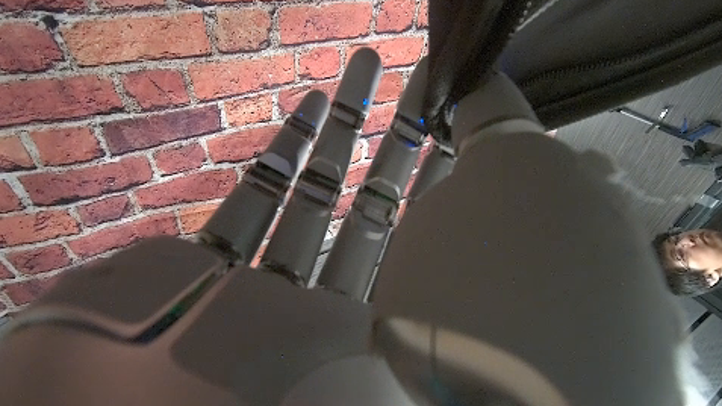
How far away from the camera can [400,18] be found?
0.668 metres

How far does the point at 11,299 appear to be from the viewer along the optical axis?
0.669 m

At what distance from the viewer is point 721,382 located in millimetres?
1308

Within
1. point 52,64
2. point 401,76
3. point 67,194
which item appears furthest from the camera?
point 401,76

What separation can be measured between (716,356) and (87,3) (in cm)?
224.6

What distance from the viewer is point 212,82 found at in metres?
0.586

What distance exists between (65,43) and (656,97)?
83.24 inches

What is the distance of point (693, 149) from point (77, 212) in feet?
7.152

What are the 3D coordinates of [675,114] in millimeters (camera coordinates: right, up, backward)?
(1428, 370, -1520)

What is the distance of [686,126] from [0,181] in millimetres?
2268

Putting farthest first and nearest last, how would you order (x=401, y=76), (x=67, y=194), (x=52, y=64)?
(x=401, y=76), (x=67, y=194), (x=52, y=64)

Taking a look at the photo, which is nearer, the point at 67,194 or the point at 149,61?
the point at 149,61

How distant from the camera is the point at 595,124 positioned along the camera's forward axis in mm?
1827

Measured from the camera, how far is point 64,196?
23.43 inches

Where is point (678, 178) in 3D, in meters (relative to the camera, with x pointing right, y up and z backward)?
(1.499, 0.108, -1.575)

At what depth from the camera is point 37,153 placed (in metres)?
0.543

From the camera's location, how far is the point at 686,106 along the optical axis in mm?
1486

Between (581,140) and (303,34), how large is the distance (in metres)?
1.893

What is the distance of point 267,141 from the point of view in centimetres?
70.2

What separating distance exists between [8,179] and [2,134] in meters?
0.077

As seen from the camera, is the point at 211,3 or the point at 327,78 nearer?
the point at 211,3

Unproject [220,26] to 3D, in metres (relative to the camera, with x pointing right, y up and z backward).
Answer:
(-0.224, 0.260, -0.545)

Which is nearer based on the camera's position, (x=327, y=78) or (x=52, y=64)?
(x=52, y=64)
